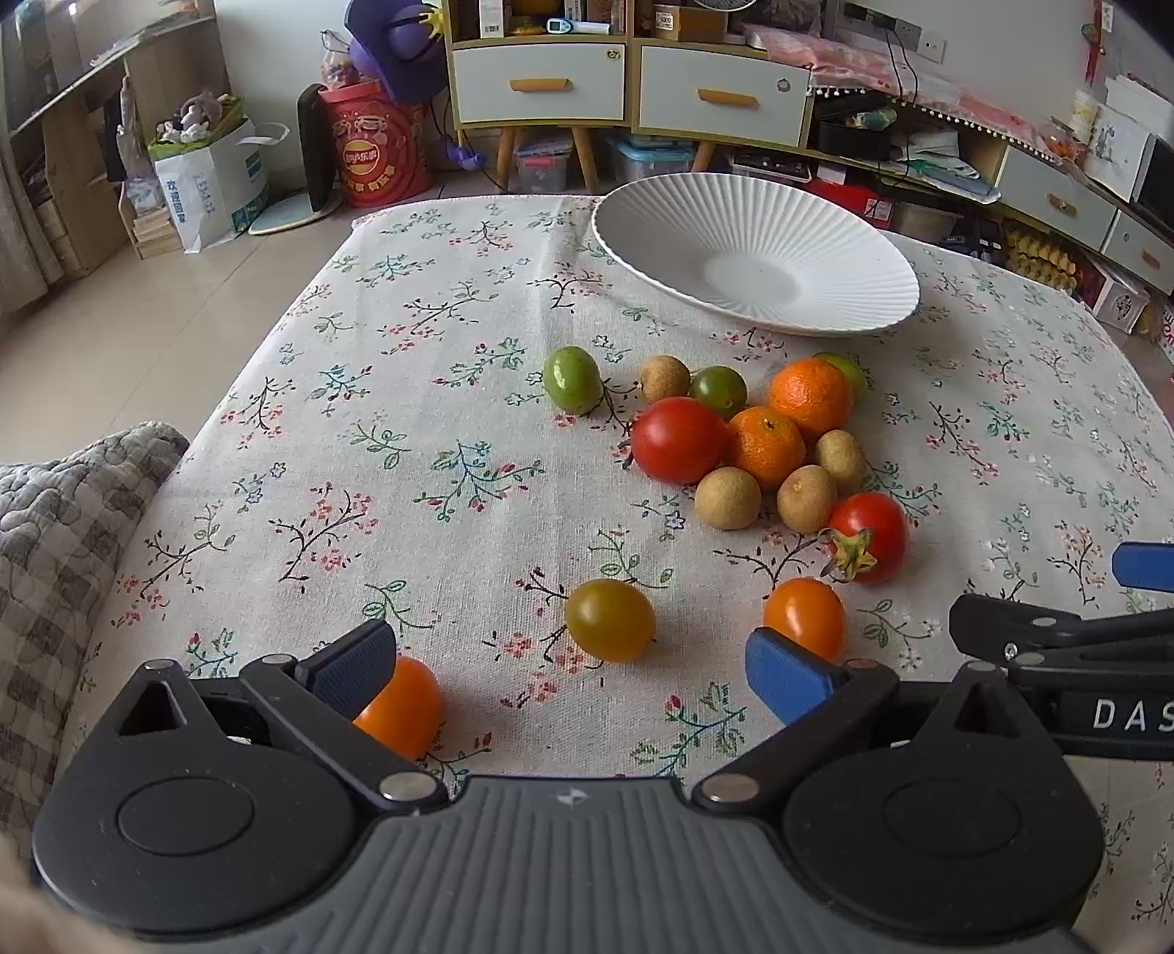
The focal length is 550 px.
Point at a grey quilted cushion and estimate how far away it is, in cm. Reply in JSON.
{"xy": [108, 498], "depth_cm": 20.9}
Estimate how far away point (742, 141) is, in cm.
94.5
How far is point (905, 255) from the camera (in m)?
0.371
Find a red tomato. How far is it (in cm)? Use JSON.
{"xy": [679, 439], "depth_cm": 21.0}
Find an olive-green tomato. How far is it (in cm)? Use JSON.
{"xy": [572, 382], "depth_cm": 24.6}
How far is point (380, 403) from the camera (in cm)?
26.8
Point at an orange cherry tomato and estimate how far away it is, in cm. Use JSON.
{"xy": [401, 717], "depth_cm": 15.6}
